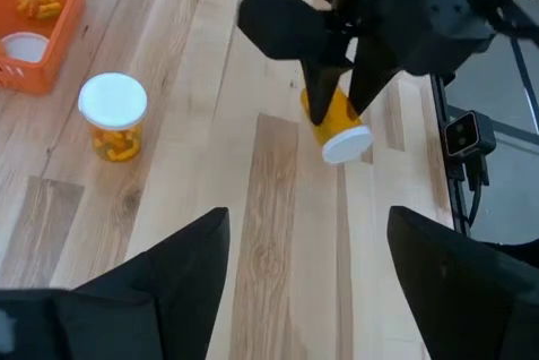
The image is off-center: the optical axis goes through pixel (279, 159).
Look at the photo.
Q: Give the vector from the gripper fingertips to the pill bottle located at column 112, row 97 in centimeters, in the camera frame with x right, y down, z forward.
A: (-12.9, -6.2, 14.9)
